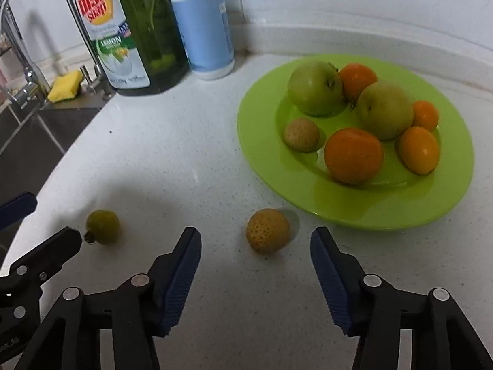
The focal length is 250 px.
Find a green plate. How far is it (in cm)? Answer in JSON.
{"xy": [451, 186], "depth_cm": 14.5}
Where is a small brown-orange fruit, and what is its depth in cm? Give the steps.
Pixel: (267, 231)
Edges: (248, 243), (287, 218)
Size in pixels = √((287 - 248)² + (243 - 218)²) = 46 px
Physical size ≈ 2.8 cm
Depth = focal length · physical size / size in pixels = 250 · 2.8 / 46 = 15.2 cm
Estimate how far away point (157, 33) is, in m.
0.247
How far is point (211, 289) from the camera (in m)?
0.144
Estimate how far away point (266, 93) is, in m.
0.238
